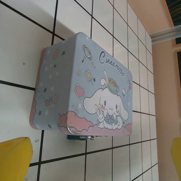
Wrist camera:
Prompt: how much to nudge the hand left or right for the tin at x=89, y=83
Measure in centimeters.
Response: 1.5 cm left or so.

